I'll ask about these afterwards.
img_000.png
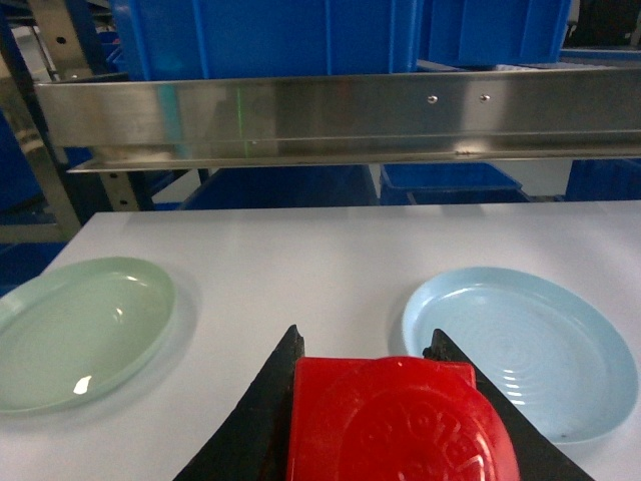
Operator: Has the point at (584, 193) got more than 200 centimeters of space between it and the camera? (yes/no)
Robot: no
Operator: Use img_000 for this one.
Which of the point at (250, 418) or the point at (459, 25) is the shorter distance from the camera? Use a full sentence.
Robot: From the camera's viewpoint, the closer of the point at (250, 418) and the point at (459, 25) is the point at (250, 418).
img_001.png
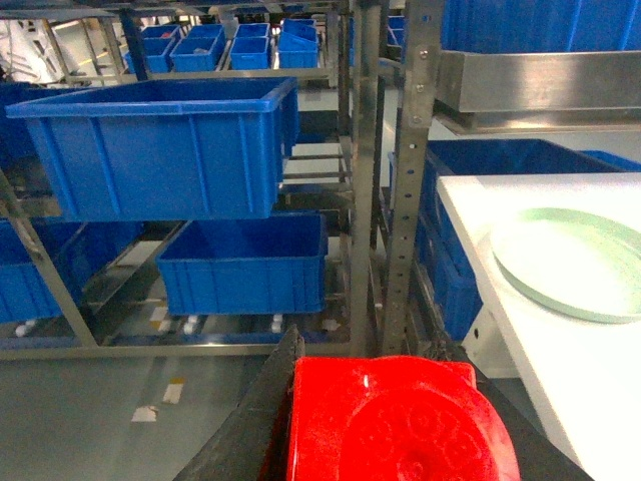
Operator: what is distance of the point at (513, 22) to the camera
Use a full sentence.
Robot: The estimated depth of the point at (513, 22) from the camera is 57.2 centimeters.
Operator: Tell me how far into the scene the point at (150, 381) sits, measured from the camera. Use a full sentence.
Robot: The point at (150, 381) has a depth from the camera of 124.0 centimeters.
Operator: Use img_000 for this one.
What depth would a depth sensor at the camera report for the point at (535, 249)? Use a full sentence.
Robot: In camera coordinates, the point at (535, 249) has a depth of 47.6 centimeters.
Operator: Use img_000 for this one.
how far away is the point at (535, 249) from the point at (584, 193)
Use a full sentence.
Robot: Between the point at (584, 193) and the point at (535, 249), the distance is 62.1 centimeters.
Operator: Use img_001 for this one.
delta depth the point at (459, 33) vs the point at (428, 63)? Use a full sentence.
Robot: The front-to-back separation from the point at (428, 63) back to the point at (459, 33) is 15.2 centimeters.
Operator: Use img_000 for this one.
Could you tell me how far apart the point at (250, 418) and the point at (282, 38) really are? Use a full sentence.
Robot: The direct distance between the point at (250, 418) and the point at (282, 38) works out to 43.6 centimeters.
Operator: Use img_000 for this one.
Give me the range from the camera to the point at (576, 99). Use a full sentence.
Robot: Relative to the camera, the point at (576, 99) sits at a depth of 44.3 centimeters.
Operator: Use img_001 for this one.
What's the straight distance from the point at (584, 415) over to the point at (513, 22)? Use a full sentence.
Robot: The point at (584, 415) and the point at (513, 22) are 53.0 centimeters apart.
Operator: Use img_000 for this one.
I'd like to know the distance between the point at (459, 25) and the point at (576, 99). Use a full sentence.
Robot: The Euclidean distance from the point at (459, 25) to the point at (576, 99) measures 51.3 centimeters.
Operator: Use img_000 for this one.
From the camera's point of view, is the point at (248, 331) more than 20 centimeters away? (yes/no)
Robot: yes
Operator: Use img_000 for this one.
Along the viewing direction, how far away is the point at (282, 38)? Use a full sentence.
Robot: The depth of the point at (282, 38) is 42.0 centimeters.
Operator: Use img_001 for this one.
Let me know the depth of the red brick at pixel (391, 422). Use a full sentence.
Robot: The red brick at pixel (391, 422) lies at roughly 6.1 centimeters from the camera.
